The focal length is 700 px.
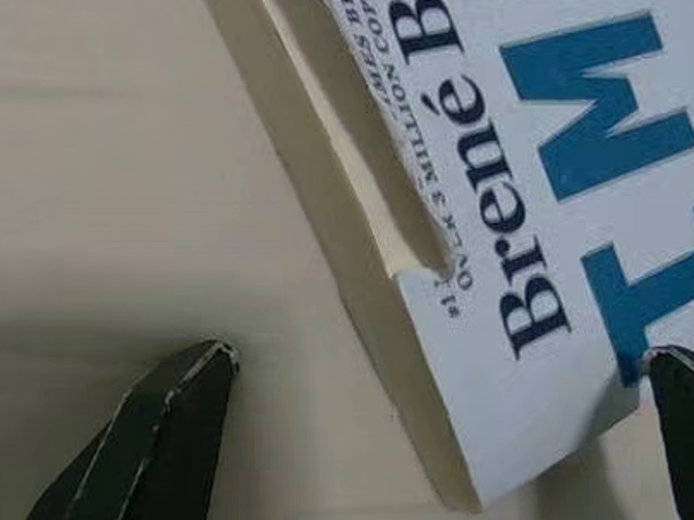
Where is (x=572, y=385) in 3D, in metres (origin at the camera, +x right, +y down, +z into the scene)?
(0.035, 0.020, 0.107)

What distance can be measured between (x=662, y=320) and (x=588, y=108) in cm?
3.8

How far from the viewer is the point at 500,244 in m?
0.104

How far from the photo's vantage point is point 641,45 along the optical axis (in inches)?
4.77

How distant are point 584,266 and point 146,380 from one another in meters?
0.068

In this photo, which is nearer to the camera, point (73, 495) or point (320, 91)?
point (73, 495)

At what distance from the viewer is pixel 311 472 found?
109 mm

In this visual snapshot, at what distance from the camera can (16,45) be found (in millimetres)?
102

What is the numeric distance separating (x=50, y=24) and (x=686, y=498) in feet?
0.366

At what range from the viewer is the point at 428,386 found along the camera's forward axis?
104 millimetres

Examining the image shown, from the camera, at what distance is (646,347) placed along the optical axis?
0.372ft

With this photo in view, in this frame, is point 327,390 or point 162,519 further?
point 327,390

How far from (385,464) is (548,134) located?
59 mm

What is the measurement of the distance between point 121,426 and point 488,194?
60 mm

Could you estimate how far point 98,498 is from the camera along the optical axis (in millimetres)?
72

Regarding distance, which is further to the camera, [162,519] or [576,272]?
[576,272]

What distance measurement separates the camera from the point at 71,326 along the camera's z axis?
9.9cm

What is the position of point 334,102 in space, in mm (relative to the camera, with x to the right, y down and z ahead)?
(-2, -23, 102)

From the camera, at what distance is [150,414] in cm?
8.1

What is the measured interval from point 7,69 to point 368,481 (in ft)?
0.265

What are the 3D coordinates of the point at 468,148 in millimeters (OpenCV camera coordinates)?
(18, -17, 104)
